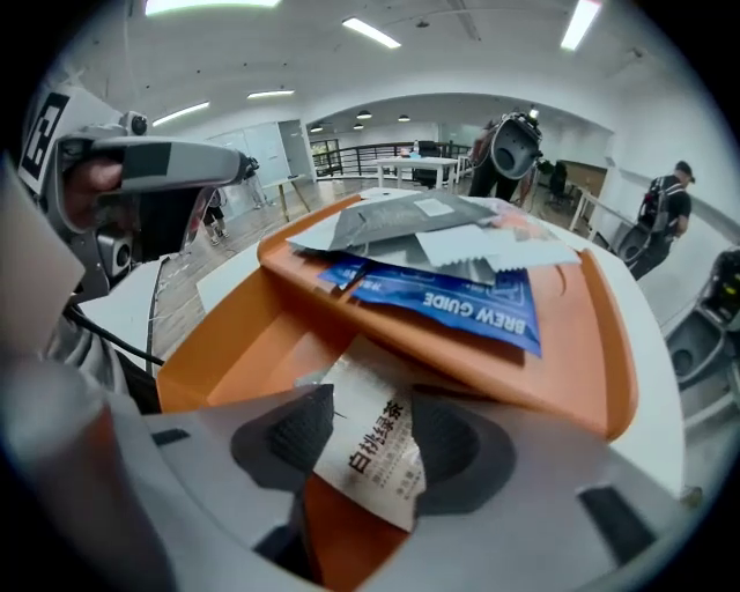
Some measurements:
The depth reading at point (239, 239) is 2.48m.
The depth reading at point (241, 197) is 3.67m.
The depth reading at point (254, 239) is 2.35m.
